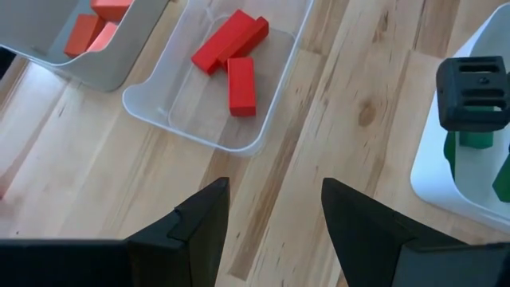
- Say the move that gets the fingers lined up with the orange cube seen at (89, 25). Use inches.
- left by 9.2 inches; up by 3.6 inches
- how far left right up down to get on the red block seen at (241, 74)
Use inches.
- left by 1.1 inches; up by 1.2 inches
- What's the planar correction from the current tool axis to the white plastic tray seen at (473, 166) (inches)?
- right by 9.1 inches; down by 2.5 inches
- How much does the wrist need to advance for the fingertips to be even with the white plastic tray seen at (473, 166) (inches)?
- 6.4 inches
